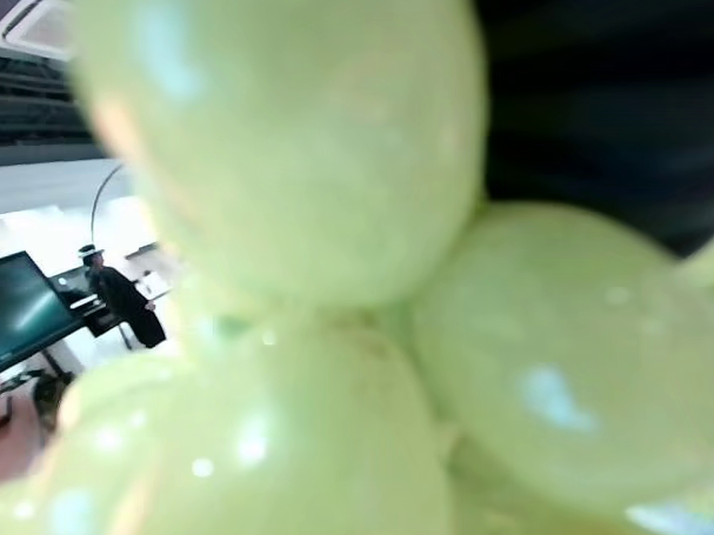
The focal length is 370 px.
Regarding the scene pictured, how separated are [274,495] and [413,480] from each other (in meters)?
0.020

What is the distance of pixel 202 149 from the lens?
5.1 centimetres

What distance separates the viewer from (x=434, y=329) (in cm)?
5.4

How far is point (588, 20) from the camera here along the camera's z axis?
1.47 inches

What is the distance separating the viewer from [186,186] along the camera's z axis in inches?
2.09

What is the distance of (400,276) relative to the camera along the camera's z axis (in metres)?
0.054

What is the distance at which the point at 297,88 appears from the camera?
1.89 inches

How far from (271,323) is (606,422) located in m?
0.051

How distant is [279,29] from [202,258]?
0.032 meters

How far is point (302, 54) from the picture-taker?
4.7cm

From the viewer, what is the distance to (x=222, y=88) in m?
0.048

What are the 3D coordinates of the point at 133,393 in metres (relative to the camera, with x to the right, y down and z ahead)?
(-0.037, 0.021, 0.062)

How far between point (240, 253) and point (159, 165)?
16 mm

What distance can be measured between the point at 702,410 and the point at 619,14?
52 millimetres

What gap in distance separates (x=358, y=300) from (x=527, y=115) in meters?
0.032

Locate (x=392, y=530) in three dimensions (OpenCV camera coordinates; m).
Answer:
(0.005, 0.038, 0.051)

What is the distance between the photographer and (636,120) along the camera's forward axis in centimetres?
4.0

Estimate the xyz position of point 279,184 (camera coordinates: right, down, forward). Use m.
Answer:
(-0.010, -0.011, 0.051)

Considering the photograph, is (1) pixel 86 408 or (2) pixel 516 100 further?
(1) pixel 86 408
